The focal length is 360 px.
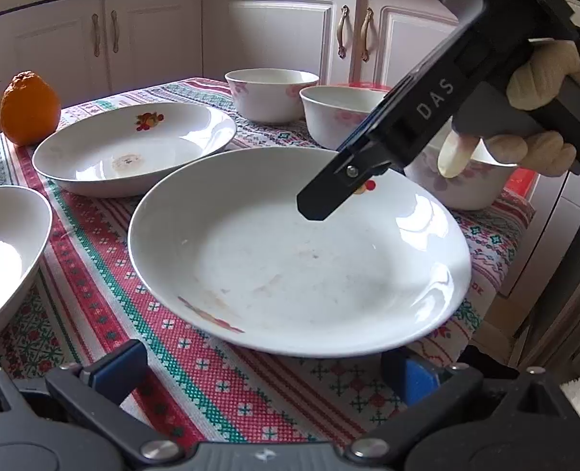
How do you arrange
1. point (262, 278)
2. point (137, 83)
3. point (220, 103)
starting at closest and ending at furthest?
point (262, 278)
point (220, 103)
point (137, 83)

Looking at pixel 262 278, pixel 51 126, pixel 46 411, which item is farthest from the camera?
pixel 51 126

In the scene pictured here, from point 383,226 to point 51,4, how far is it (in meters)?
1.083

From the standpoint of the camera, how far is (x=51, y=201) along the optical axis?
0.242m

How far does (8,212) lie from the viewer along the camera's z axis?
0.196 meters

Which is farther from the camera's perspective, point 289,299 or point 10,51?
point 10,51

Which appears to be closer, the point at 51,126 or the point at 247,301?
the point at 247,301

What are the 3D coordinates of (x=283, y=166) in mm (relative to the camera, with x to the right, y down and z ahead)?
(-4, -49, 254)

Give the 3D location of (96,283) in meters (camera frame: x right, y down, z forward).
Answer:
(-0.108, 0.026, 0.178)

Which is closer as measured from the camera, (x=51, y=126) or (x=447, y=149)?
(x=447, y=149)

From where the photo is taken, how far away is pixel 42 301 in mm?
162

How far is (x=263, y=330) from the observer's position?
0.155m

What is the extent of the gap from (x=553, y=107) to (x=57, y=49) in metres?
1.138

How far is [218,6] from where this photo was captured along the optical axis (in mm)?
1033

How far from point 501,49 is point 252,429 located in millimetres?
191

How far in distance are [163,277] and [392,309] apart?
109 mm

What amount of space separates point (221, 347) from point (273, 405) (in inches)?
1.49

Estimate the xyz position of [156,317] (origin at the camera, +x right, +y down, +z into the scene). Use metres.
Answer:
(-0.066, 0.040, 0.164)

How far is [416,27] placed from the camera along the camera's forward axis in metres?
0.693

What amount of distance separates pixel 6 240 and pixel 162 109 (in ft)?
0.713

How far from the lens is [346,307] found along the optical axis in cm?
17.1

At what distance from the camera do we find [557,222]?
659 mm

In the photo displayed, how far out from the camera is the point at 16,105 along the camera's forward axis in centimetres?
30.3
